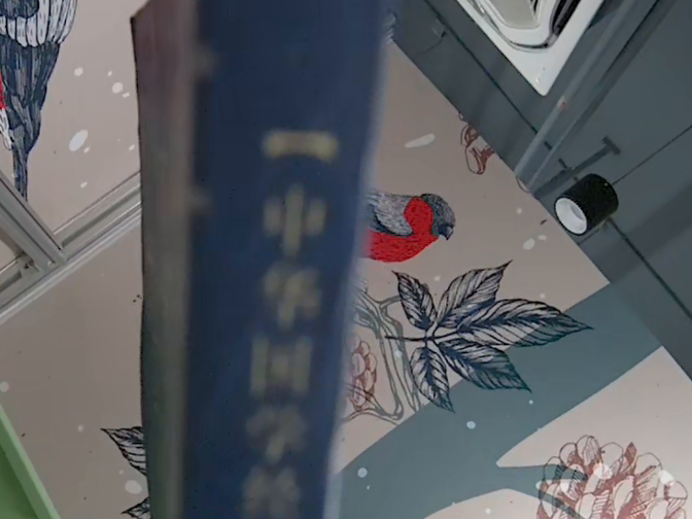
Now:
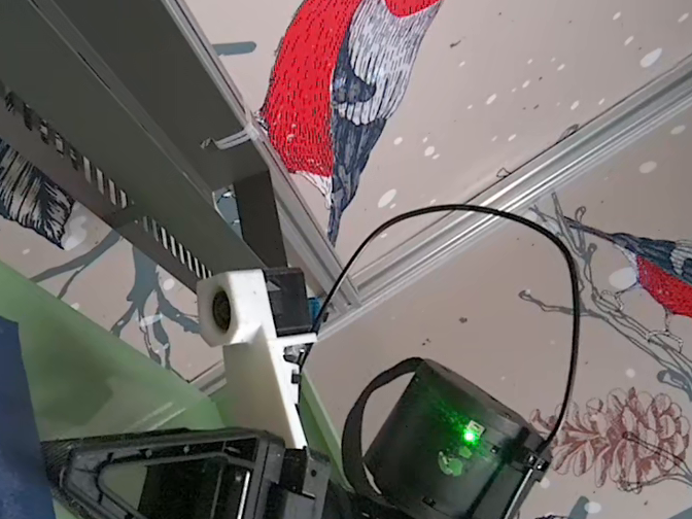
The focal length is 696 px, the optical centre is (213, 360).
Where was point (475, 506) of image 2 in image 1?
moved
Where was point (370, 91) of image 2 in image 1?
[32, 5]
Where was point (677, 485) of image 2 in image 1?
[368, 419]
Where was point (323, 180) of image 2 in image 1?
out of view
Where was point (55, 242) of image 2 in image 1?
out of view
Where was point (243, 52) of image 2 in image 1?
out of view
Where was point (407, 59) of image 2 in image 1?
out of view
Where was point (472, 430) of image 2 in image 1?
moved
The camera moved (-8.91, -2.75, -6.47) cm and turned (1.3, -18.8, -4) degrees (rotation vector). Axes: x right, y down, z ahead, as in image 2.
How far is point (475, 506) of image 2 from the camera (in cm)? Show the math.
Match in image 1: it moved, so can't triangulate
Estimated depth ≈ 32.8 cm
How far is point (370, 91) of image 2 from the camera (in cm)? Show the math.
Match in image 1: (32, 5)
Lens distortion: small, but non-square pixels can throw off triangulation
Estimated depth ≈ 68.1 cm
